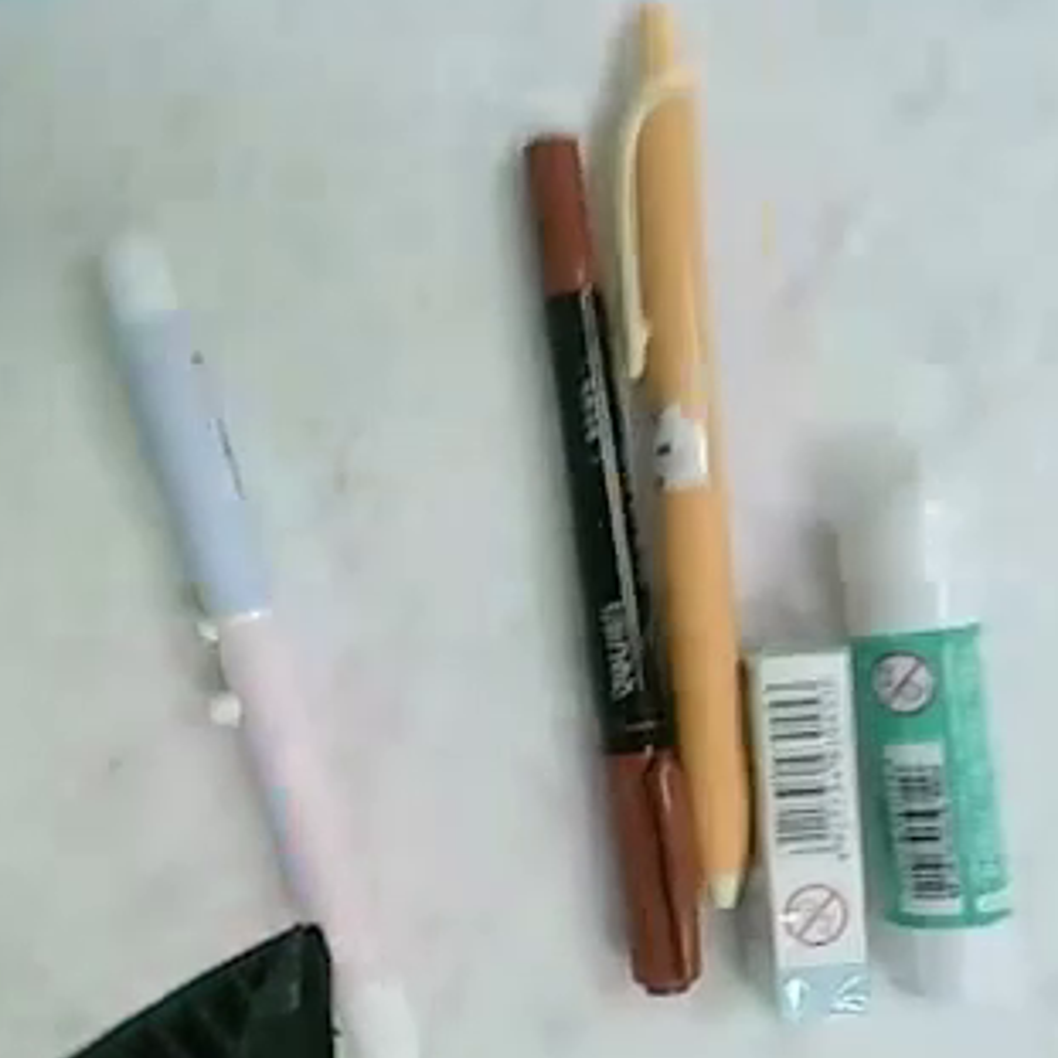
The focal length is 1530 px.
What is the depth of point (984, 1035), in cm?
26.7
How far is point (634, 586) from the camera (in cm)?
24.9
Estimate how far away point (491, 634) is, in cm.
25.6
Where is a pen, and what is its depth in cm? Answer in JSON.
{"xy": [648, 804], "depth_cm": 24.9}
